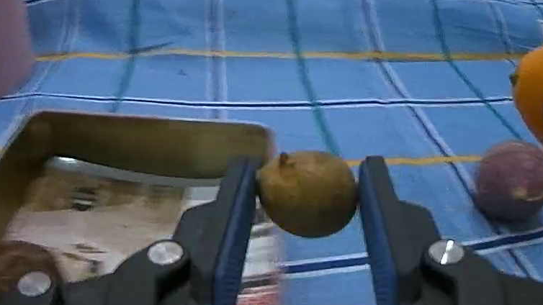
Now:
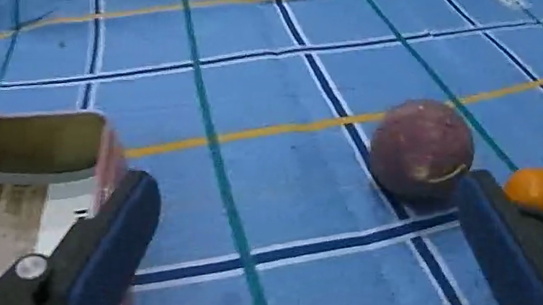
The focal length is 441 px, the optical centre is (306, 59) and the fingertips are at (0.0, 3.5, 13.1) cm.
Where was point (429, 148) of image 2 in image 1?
[525, 175]
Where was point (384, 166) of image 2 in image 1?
[487, 189]
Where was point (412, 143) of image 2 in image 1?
[512, 170]
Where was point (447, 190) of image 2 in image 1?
[535, 213]
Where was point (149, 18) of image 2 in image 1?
[264, 61]
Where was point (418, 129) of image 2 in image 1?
[516, 159]
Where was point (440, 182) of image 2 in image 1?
[534, 201]
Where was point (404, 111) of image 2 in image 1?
[502, 147]
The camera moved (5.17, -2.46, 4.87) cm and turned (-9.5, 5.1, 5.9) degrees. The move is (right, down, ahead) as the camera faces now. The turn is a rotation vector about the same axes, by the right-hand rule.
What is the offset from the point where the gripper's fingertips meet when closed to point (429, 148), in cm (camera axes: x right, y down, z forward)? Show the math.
Match in image 1: (525, 175)
Lens distortion: too large to triangulate
Depth by eye ≈ 19.0 cm
Right of the camera ≈ 5.5 cm
Down from the camera ≈ 4.0 cm
Offset = (right, down, depth) - fingertips = (5.5, 4.0, 19.0) - (0.0, 3.5, 13.1) = (5.5, 0.5, 5.9) cm
Between the fingers? no
